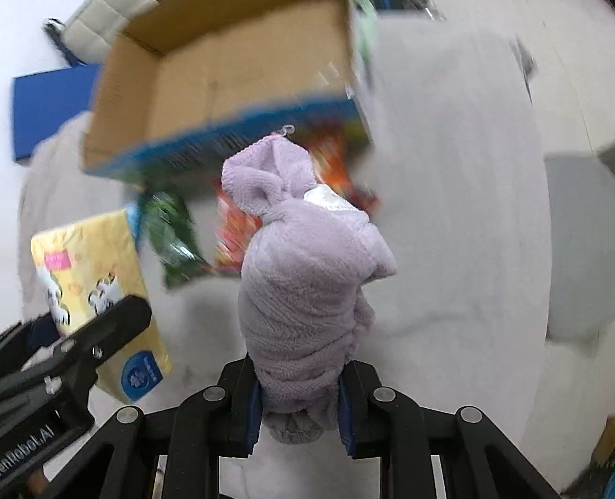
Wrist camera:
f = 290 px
<question>Do you think the spot at (408,105) or the lilac towel near (305,284) is closer to the camera?</question>
<answer>In this photo, of the spot at (408,105) and the lilac towel near (305,284), the one closer to the camera is the lilac towel near (305,284).</answer>
<question>Do you think the spot at (331,14) or the spot at (307,283) is closer to the camera?</question>
<answer>In this photo, of the spot at (331,14) and the spot at (307,283), the one closer to the camera is the spot at (307,283).</answer>
<question>Do you think the spot at (369,235) or the spot at (403,348) is closer to the camera?</question>
<answer>In this photo, of the spot at (369,235) and the spot at (403,348), the one closer to the camera is the spot at (369,235).</answer>
<question>Do you think the spot at (281,86) or the spot at (311,222) is closer to the camera?</question>
<answer>In this photo, of the spot at (281,86) and the spot at (311,222), the one closer to the camera is the spot at (311,222).</answer>
<question>I want to know how far the lilac towel near (305,284) is from the spot at (281,86). Roughly is fine.</question>
<answer>Straight-line distance, the lilac towel near (305,284) to the spot at (281,86): 0.30 m.</answer>
<question>Q: distance between the spot at (403,348) and the spot at (408,105)? Roughly is fine.</question>
<answer>The direct distance between the spot at (403,348) and the spot at (408,105) works out to 0.24 m.</answer>
<question>The spot at (331,14) is how far from the spot at (311,222)? Roughly is fine.</question>
<answer>As the crow flies, the spot at (311,222) to the spot at (331,14) is 0.36 m.</answer>
